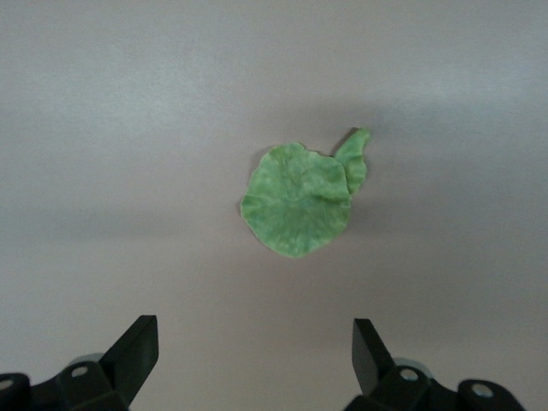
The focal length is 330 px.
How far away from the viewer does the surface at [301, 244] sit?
Seen from the camera, the surface at [301, 244] lies at a depth of 35.0 centimeters.
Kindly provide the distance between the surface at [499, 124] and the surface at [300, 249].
distance from the surface at [499, 124] to the surface at [300, 249] is roughly 23.3 centimeters
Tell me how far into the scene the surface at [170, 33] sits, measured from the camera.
From where the picture was taken, the surface at [170, 33] is about 29.1 centimeters away.
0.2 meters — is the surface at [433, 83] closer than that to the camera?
No.
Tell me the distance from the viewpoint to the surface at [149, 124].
From the viewpoint of this photo, the surface at [149, 124] is 31.3 centimeters away.
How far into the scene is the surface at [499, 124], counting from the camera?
The distance between the lens and the surface at [499, 124] is 32.4 centimeters.
